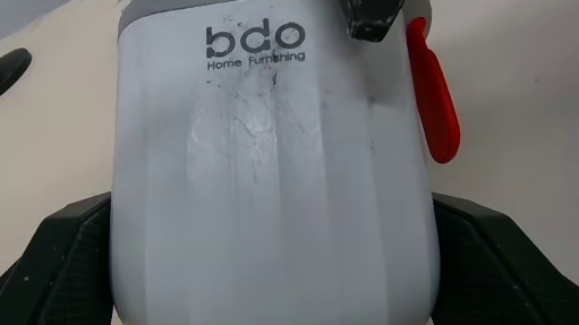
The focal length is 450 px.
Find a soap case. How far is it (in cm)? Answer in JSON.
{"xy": [271, 193], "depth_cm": 7.4}
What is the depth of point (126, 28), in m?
0.10
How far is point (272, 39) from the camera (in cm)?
8.3
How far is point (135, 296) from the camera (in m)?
0.08
